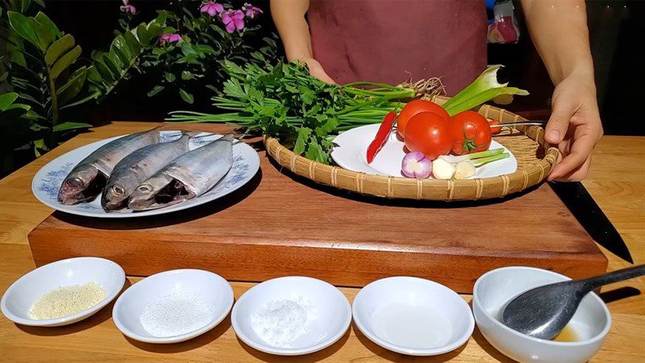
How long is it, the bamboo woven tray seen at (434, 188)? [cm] Around 28.1 centimetres.
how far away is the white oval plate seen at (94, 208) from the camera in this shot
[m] Around 0.648 metres.
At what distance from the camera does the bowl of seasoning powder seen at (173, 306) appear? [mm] Around 563 millimetres.
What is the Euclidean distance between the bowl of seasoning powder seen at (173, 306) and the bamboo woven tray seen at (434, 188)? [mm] Around 267 millimetres.
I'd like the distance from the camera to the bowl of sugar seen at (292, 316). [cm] Around 54.6 centimetres.
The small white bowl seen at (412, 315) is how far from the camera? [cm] Around 54.9 centimetres.
